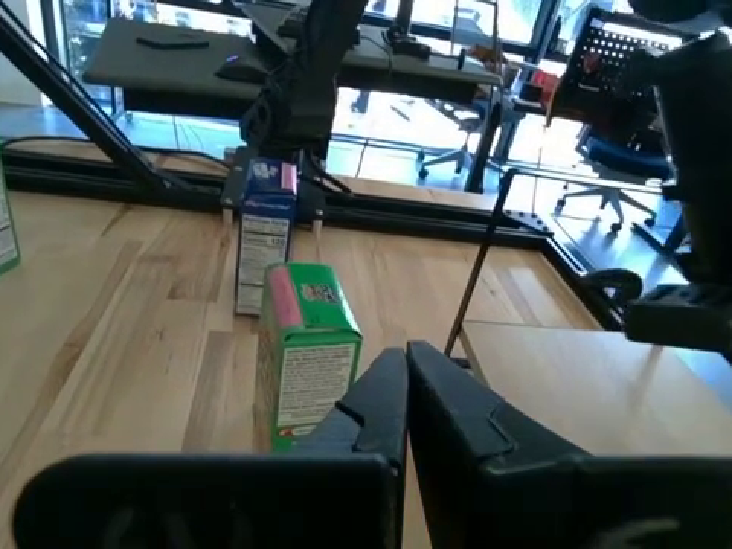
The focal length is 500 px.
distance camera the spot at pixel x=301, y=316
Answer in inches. Roughly 10.0 in
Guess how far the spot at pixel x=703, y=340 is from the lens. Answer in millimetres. Roughly 234 mm
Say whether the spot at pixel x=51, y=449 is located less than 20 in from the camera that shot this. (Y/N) Y
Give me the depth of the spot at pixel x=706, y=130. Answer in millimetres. Roughly 254 mm
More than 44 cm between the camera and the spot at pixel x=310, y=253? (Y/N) Y
